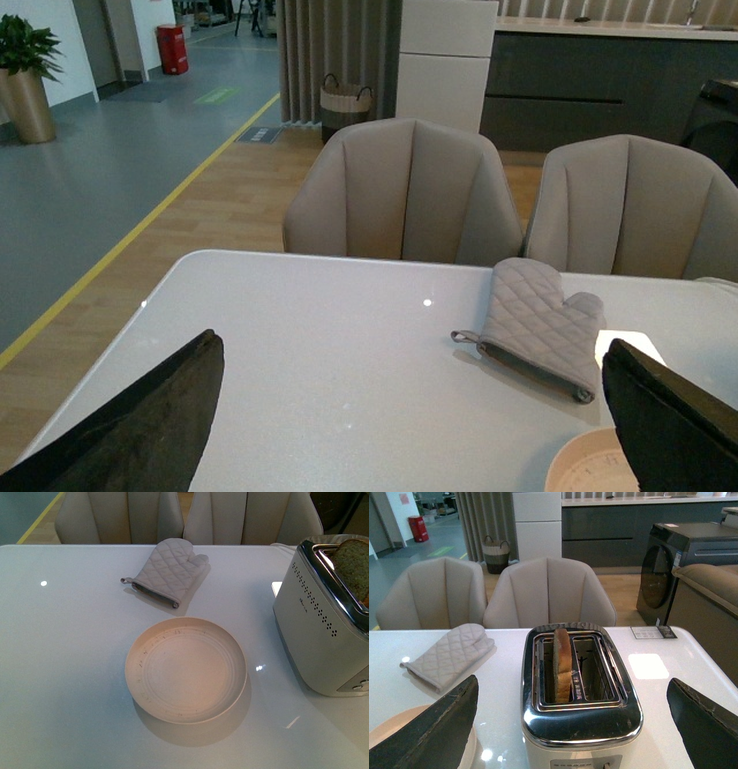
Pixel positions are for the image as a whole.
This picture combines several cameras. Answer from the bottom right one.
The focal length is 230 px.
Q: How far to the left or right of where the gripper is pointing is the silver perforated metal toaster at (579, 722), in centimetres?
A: 2.3 cm to the right
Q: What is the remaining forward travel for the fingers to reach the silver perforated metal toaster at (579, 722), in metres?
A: 0.108 m
